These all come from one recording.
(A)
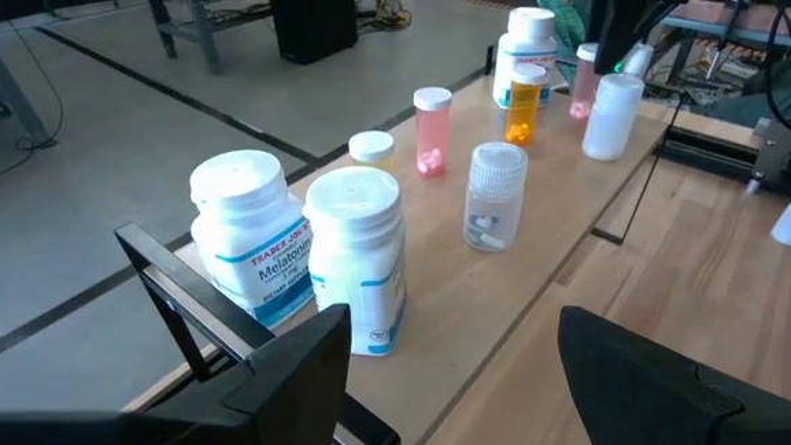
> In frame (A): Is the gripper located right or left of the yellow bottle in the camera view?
left
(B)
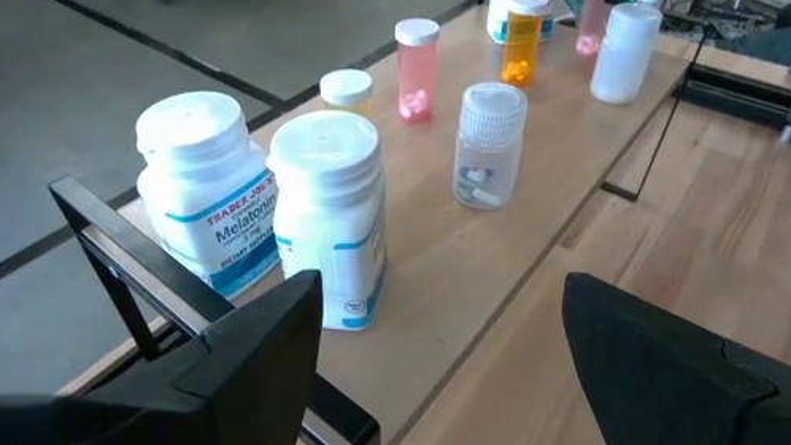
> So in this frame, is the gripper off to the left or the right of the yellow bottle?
left
